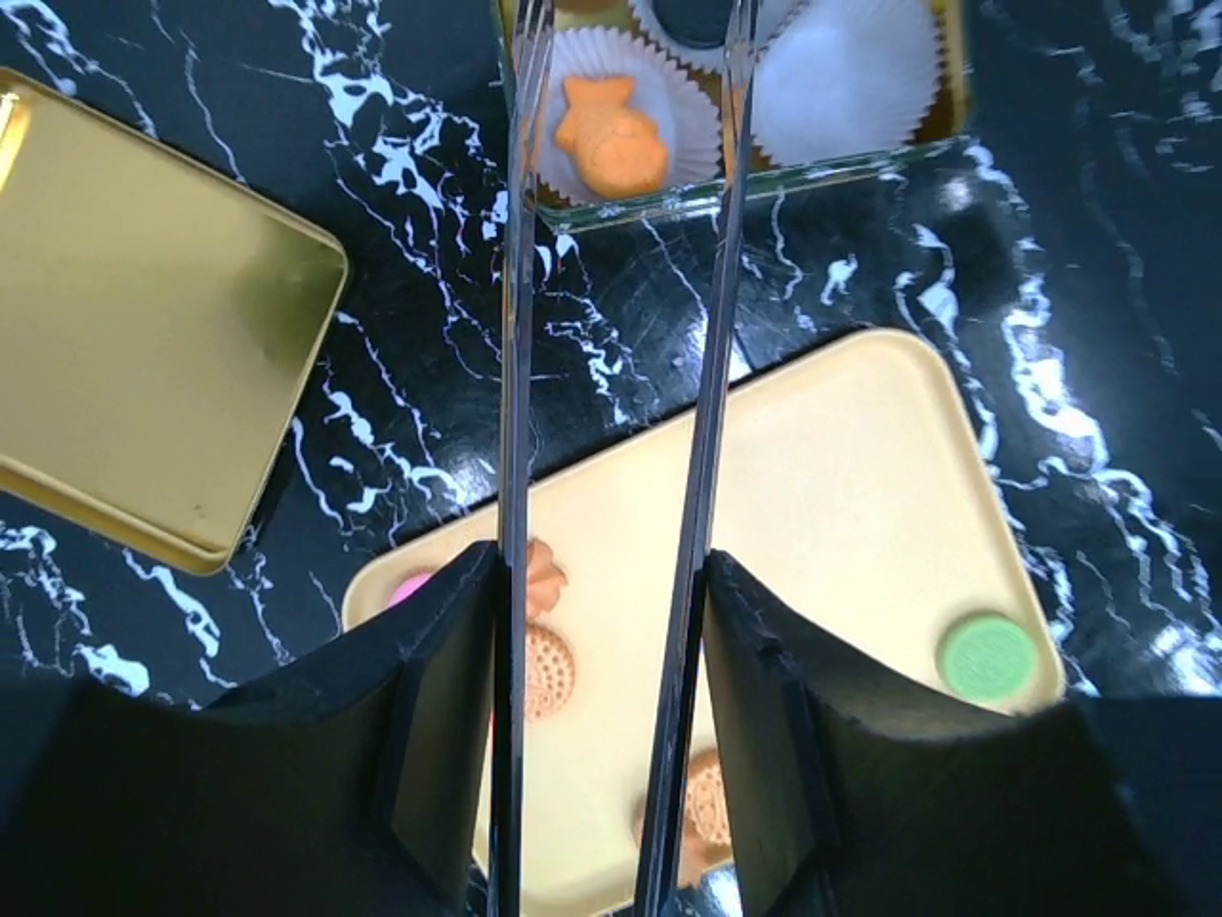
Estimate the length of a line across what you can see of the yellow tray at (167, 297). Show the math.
True span ≈ 17.6 cm
Edge pixels: (32, 502), (185, 158)
Span in the image = √((185 - 32)² + (502 - 158)²) = 376 px
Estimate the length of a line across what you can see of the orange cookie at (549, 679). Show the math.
True span ≈ 4.2 cm
Edge pixels: (549, 716), (551, 632)
Span in the image = √((551 - 549)² + (716 - 632)²) = 84 px
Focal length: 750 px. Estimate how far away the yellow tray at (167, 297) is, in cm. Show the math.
Distance from the camera = focal length · true span / span in the image = 750 · 17.6 / 376 = 35.1 cm
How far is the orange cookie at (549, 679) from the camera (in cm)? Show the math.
Distance from the camera = focal length · true span / span in the image = 750 · 4.2 / 84 = 37.5 cm
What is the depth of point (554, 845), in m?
0.39
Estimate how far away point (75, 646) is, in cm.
37.3
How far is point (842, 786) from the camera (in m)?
0.06
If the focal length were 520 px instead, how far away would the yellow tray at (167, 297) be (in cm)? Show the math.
Distance from the camera = focal length · true span / span in the image = 520 · 17.6 / 376 = 24.3 cm
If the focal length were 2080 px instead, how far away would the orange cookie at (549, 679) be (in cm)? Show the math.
Distance from the camera = focal length · true span / span in the image = 2080 · 4.2 / 84 = 104.0 cm
